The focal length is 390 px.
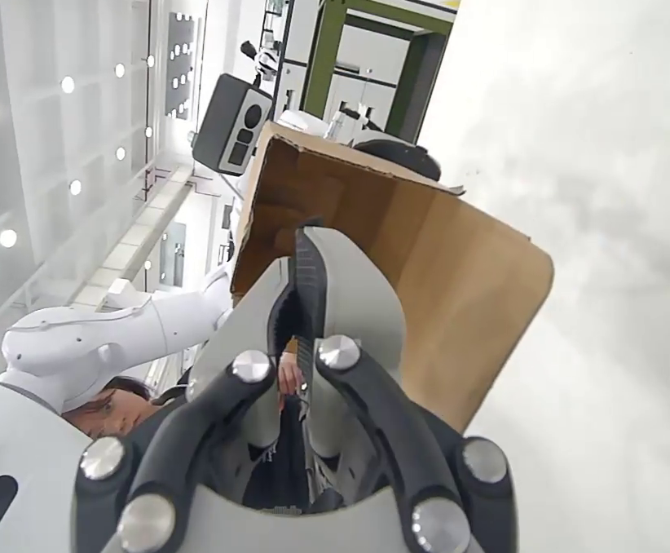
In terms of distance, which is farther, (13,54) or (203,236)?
(203,236)

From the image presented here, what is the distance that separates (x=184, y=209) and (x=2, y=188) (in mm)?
2069

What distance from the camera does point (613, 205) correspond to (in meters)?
0.273

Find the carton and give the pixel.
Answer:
(455, 283)

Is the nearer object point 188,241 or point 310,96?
point 310,96

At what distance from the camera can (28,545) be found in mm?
312

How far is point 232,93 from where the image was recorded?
0.261 m

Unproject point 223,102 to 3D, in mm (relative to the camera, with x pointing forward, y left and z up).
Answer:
(265, 79, 125)

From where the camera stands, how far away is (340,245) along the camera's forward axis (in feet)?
0.365

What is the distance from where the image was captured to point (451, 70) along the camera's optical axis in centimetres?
52.4

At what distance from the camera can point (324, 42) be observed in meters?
0.827

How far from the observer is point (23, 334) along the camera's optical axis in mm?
485

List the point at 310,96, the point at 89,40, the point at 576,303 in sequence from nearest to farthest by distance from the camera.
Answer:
the point at 576,303, the point at 310,96, the point at 89,40

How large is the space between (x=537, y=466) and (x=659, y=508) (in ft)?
0.352

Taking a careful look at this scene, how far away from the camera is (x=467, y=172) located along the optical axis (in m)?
0.467

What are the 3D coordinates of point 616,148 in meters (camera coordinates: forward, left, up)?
(0.272, -0.203, 0.092)

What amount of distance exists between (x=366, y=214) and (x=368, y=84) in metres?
1.312

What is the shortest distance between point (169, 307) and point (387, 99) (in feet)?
3.738
